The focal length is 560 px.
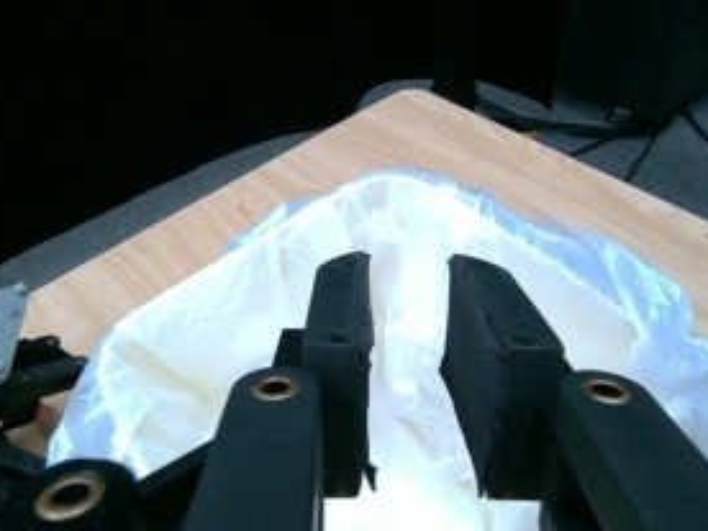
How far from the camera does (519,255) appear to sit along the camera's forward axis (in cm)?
21.2

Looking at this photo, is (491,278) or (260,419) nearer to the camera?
(260,419)

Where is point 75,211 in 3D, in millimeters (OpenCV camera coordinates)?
(-506, -98, 1014)

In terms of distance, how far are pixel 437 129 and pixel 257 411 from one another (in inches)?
19.16

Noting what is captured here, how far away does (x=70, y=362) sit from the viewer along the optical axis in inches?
12.95

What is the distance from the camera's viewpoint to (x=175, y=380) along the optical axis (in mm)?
226

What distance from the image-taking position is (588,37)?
1.402 meters

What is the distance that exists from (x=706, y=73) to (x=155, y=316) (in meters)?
1.693

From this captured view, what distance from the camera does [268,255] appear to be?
24.0 cm

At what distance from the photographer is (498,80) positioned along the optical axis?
158.8 centimetres

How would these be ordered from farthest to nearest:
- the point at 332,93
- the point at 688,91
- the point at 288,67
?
the point at 688,91 > the point at 332,93 > the point at 288,67

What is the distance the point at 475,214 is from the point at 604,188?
0.261m

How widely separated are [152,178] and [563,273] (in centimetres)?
100.9

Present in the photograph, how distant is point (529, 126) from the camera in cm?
155.9

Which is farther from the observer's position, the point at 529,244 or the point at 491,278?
the point at 529,244

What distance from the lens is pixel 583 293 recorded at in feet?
0.637

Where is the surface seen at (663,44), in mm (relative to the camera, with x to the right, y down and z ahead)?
(726, -519, 1290)

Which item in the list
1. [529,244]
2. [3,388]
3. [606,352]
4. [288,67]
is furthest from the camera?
[288,67]

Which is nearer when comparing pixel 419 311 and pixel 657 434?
pixel 657 434

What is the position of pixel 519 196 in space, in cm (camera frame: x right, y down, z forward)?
(13.3, -5.6, 44.5)

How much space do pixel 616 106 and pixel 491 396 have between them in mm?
1607

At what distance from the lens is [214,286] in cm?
22.9

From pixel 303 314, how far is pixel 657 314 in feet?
0.480
